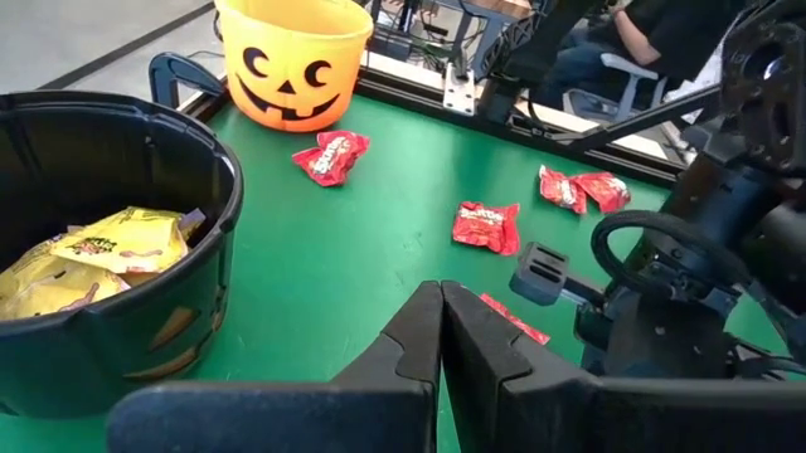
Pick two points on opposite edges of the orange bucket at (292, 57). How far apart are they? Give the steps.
Physical size ≈ 15.3 cm
Edges: (224, 66), (359, 66)
Size in the image = 359 − 224 = 135 px
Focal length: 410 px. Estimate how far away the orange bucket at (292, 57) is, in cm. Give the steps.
Distance = focal length × physical size / size in the image = 410 × 15.3 / 135 = 46.5 cm
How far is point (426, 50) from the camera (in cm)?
260.6
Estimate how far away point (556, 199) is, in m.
0.543
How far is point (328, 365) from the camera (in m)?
0.313
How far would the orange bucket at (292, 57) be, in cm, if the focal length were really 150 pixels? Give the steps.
Distance = focal length × physical size / size in the image = 150 × 15.3 / 135 = 17.0 cm
